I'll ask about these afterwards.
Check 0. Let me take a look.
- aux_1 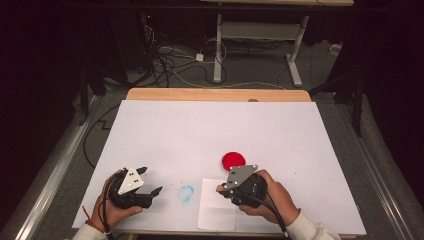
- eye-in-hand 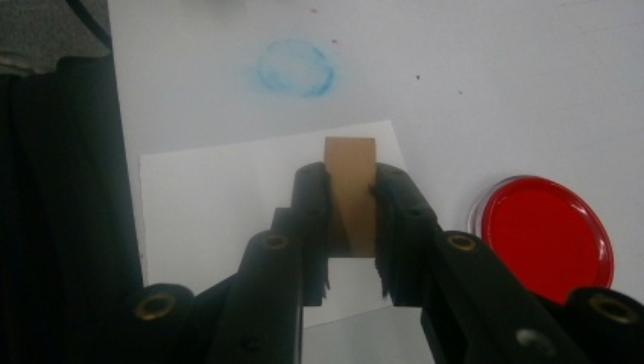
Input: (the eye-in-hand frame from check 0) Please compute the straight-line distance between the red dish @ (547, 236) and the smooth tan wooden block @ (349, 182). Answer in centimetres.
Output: 14.4
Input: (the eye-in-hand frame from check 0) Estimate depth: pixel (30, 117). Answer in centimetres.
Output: 18.2
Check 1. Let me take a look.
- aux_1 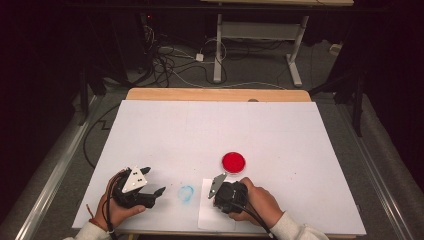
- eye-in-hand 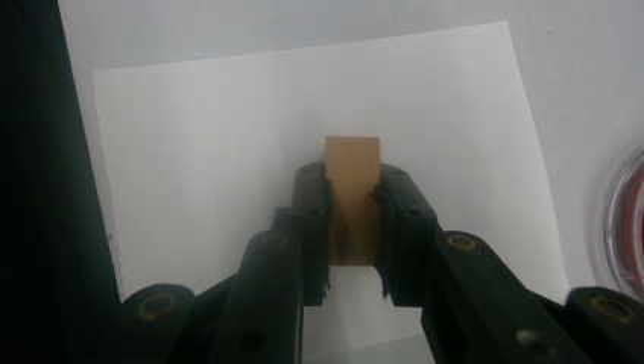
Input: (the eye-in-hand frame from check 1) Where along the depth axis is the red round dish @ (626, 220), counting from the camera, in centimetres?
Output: 11.6
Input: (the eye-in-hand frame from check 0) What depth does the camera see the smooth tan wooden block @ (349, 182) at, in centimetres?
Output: 10.3
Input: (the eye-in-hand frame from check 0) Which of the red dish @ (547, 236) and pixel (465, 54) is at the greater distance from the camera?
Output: pixel (465, 54)
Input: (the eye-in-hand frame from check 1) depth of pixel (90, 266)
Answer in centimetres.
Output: 10.3
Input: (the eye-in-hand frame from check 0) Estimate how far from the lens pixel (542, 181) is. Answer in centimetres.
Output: 18.9
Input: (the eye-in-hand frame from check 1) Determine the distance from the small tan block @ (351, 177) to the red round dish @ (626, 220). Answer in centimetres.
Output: 10.3
